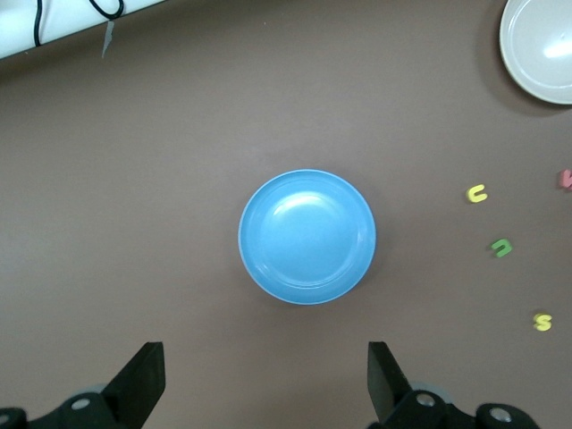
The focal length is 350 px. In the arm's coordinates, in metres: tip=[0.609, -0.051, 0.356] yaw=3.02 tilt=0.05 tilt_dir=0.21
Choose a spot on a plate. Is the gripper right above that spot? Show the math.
Plate: pixel (307, 230)
Spot straight below the gripper: (292, 235)
Error right in the picture ≈ 0.021 m
Error up in the picture ≈ 0.007 m
Picture right, in the arm's axes = (cos(yaw), sin(yaw)) = (cos(3.02), sin(3.02)) = (-0.993, 0.121)
Picture up, in the arm's axes = (-sin(yaw), cos(yaw)) = (-0.121, -0.993)
Move = error right × picture right + error up × picture up = 0.021 × (-0.993, 0.121) + 0.007 × (-0.121, -0.993) = (-0.022, -0.004) m
Target = tip + move = (0.609, -0.051) + (-0.022, -0.004) = (0.587, -0.055) m
Distance to move = √((-0.022)² + (-0.004)²) = 0.022 m
Lined up (within 0.02 m)? 0.022 ≥ 0.02, so no
